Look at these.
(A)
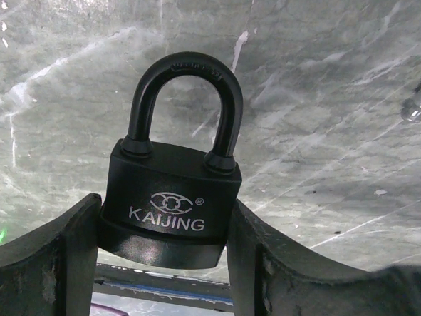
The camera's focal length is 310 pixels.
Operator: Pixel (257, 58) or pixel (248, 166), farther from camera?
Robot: pixel (248, 166)
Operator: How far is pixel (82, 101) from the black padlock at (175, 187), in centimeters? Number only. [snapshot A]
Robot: 9
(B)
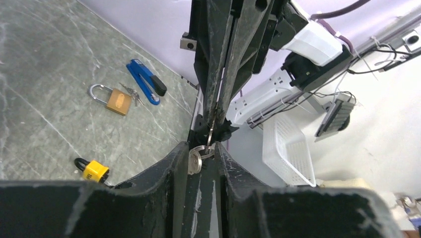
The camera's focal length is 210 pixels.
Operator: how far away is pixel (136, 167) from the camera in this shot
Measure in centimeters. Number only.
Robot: 50
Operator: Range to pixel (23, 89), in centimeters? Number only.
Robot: 42
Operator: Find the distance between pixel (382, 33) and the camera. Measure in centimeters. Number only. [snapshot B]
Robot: 68
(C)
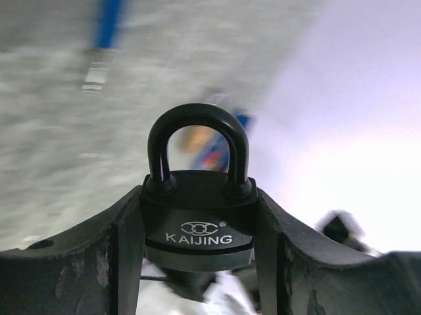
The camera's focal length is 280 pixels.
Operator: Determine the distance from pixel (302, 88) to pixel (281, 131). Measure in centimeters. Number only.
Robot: 11
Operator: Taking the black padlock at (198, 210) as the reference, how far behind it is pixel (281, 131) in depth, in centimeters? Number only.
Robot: 59
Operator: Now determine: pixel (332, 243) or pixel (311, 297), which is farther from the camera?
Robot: pixel (332, 243)
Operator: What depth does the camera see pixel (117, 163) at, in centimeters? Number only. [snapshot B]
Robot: 48
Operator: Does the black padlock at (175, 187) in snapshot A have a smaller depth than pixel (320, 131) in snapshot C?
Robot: Yes.
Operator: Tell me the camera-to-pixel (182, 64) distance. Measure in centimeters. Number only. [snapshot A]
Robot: 11
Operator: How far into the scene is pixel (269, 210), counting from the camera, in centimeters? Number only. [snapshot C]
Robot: 11
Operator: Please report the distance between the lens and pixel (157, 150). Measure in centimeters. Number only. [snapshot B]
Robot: 57
